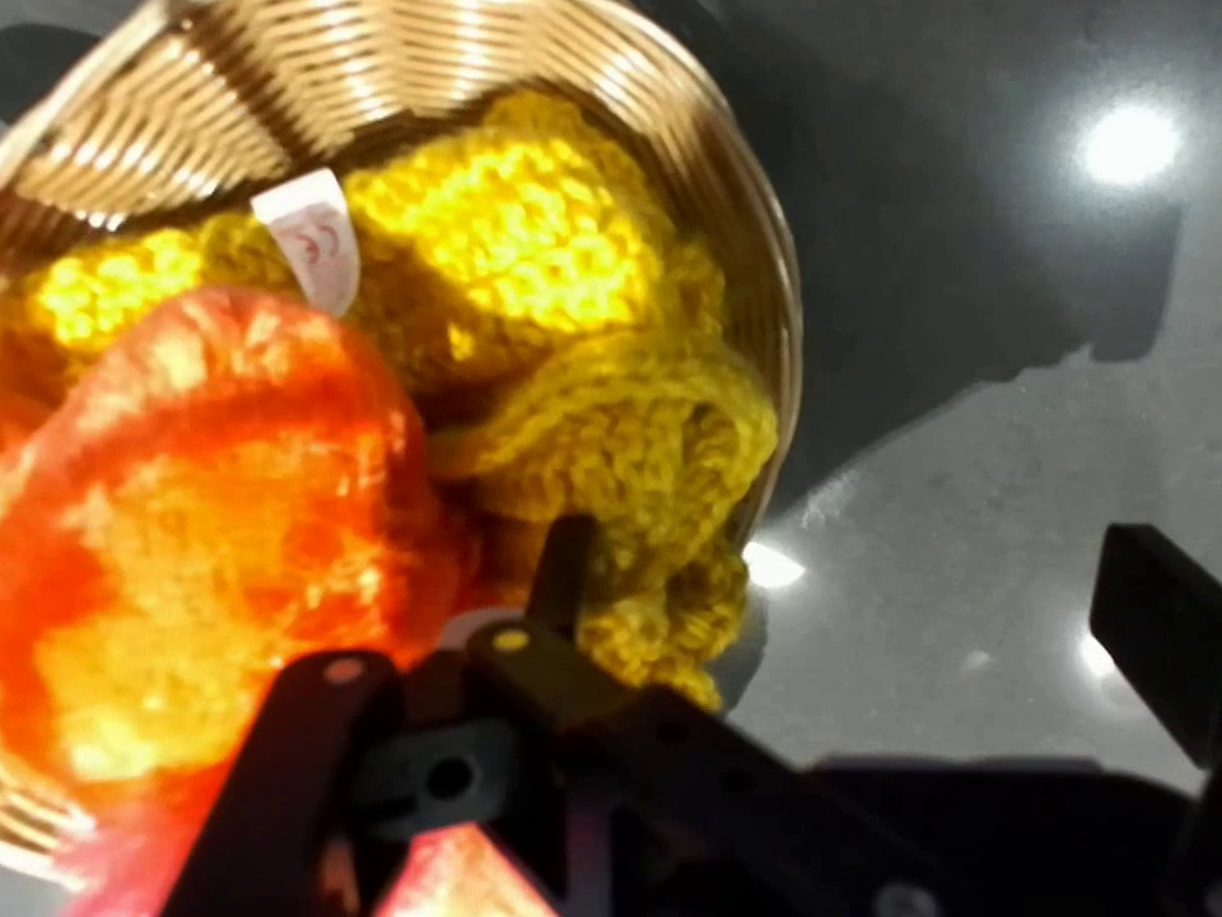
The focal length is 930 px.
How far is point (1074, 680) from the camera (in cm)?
28.7
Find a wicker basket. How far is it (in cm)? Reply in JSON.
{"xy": [234, 93], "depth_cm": 18.4}
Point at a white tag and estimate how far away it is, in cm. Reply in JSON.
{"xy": [302, 212], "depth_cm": 16.7}
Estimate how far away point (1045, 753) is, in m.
0.295
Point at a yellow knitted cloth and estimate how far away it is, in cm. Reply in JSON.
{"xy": [540, 301], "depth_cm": 16.7}
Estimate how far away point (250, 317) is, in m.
0.142
